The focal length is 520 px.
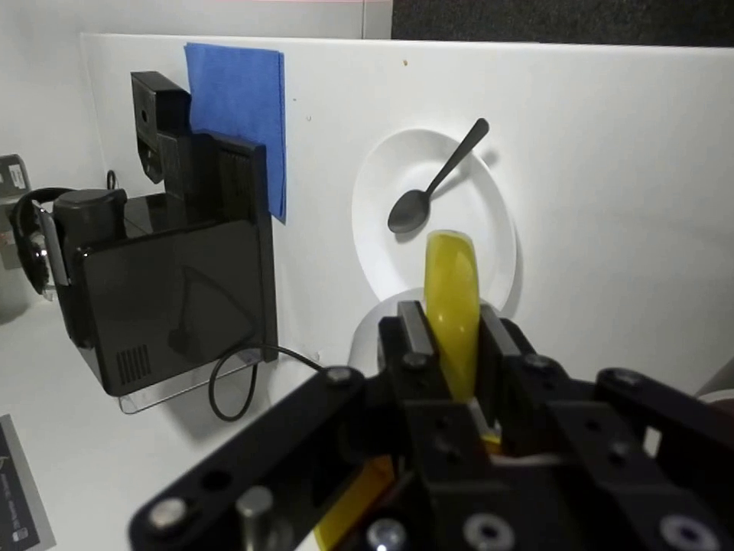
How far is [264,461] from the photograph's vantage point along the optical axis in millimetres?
94

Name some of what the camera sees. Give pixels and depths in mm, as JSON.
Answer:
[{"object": "dark spoon", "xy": [412, 209], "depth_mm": 459}, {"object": "folded blue cloth", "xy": [235, 95], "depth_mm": 659}]

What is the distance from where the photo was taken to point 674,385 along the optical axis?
34.7 centimetres

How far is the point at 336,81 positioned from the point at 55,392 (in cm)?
75.5

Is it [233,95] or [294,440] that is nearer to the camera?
[294,440]

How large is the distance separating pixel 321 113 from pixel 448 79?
171mm

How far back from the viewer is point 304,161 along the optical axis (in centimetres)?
59.0

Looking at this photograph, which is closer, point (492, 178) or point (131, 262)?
point (492, 178)

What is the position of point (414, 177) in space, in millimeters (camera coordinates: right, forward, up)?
(41, 464, 86)

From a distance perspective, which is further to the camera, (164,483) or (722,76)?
(164,483)

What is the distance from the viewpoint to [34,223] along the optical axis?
3.062ft

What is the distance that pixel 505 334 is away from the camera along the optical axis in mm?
149

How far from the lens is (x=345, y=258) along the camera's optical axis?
579 millimetres

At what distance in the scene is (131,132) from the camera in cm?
98.4

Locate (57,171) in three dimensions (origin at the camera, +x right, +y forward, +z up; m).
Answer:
(-0.680, 1.120, 0.228)

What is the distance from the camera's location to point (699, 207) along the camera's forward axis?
12.22 inches

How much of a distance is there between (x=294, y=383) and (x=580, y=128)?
529 mm

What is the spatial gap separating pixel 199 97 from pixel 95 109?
54.0cm
